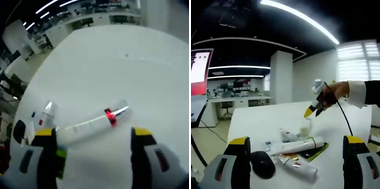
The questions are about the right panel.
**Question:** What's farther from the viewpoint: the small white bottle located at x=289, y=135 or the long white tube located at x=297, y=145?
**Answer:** The small white bottle

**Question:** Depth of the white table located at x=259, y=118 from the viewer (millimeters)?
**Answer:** ~597 mm

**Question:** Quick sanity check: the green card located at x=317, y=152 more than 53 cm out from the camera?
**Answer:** No

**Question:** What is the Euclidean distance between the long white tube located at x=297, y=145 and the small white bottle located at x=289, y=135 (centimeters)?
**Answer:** ~7.1 cm

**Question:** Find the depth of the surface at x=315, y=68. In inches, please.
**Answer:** ~121.3 in

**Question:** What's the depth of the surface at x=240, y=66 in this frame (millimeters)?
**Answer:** ~4115 mm

